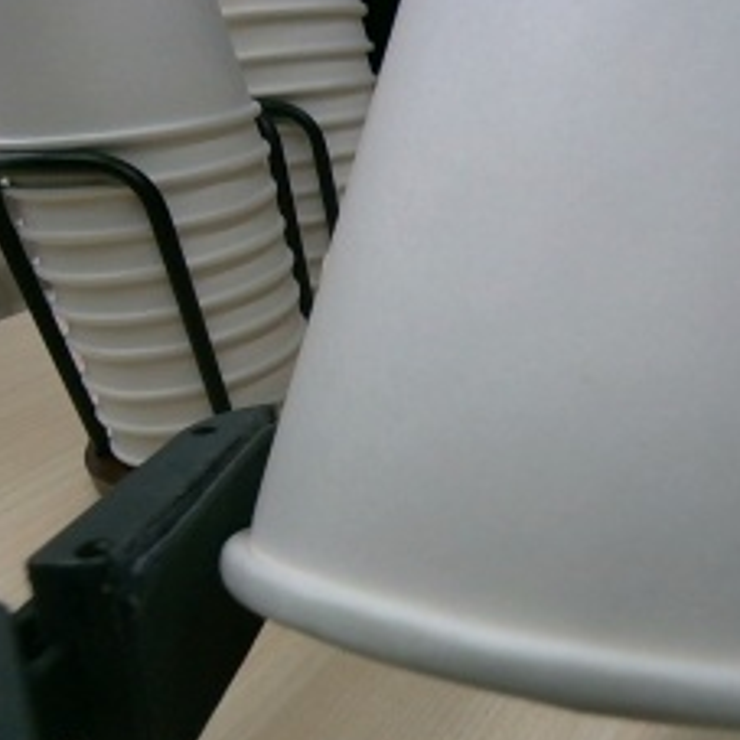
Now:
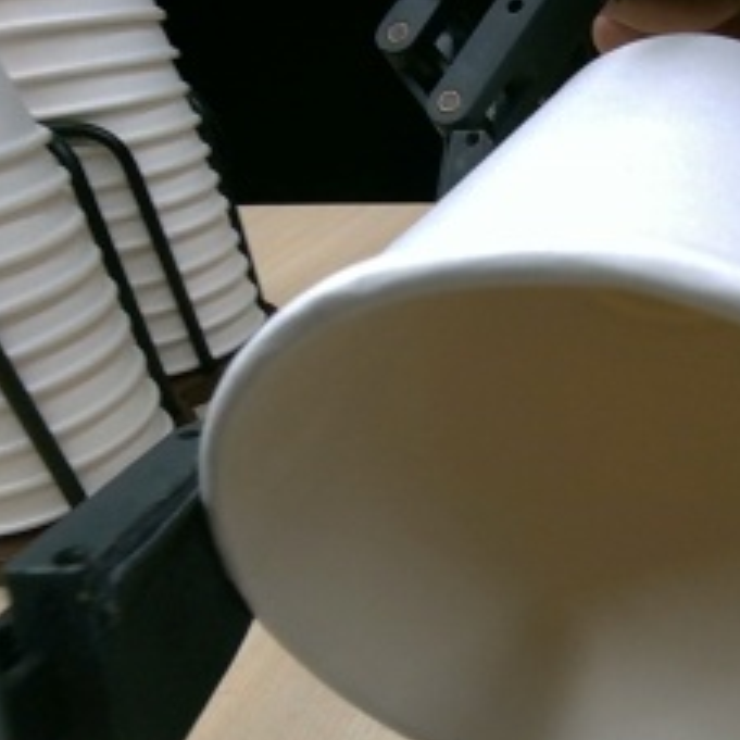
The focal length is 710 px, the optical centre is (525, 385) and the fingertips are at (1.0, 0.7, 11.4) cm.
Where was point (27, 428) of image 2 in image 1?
[203, 374]
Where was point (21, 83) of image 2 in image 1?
[245, 62]
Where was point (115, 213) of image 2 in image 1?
[301, 189]
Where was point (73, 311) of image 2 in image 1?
[256, 272]
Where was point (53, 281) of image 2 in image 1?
[245, 242]
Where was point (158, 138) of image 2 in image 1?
[344, 123]
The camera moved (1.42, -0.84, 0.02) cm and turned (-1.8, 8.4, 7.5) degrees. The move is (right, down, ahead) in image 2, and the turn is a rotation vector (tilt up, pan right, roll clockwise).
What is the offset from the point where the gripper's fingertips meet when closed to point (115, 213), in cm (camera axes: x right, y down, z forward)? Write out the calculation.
Same point in image 1: (301, 189)
Lens distortion: small
Without the rotation = (301, 189) rotated by (1.8, -8.4, -7.5) degrees = (150, 192)
Shift in x = 150 - 115 = 35 px
Pixels from centre = 150 - 525 = -375 px
Depth = (focal length * move right - pixels from centre * move ahead) / shift = (710 * 1.42 - (-375) * 0.02) / 35 = (1008.2 - (-7.5)) / 35 = 1015.7 / 35 = 29.0 cm
Right of the camera = (x - centre x) * depth / focal length = (115 - 525) * 29.0 / 710 = -16.7 cm
Down from the camera = (y - centre y) * depth / focal length = (213 - 385) * 29.0 / 710 = -7.0 cm
From the fingertips = (right, down, depth) - fingertips = (-16.7, -7.0, 29.0) - (1.0, 0.7, 11.4) = (-17.7, -7.7, 17.6) cm
Would the fingertips close on that exact spot? no
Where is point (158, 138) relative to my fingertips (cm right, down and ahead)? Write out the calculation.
Same point in image 1: (344, 123)
Lens distortion: small, but the shift is too small to rely on once the turn is undone
Depth ~ 29.3 cm
Right of the camera ~ -15.3 cm
Down from the camera ~ -10.3 cm
From the fingertips = (right, down, depth) - fingertips = (-15.3, -10.3, 29.3) - (1.0, 0.7, 11.4) = (-16.3, -11.0, 17.9) cm
Would the fingertips close on that exact spot? no
